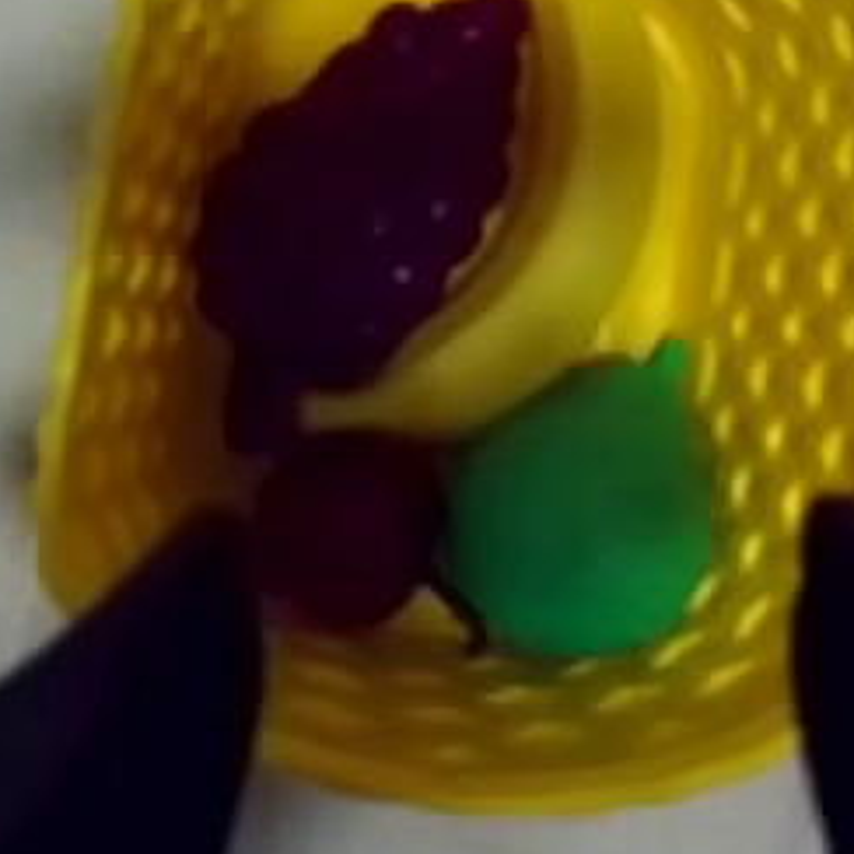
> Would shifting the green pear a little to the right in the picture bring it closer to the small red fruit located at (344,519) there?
no
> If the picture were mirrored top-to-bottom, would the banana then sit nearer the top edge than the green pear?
no
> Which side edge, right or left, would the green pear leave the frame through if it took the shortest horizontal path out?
right
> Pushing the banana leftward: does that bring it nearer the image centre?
yes
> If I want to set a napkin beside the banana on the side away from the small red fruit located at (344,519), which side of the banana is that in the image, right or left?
right
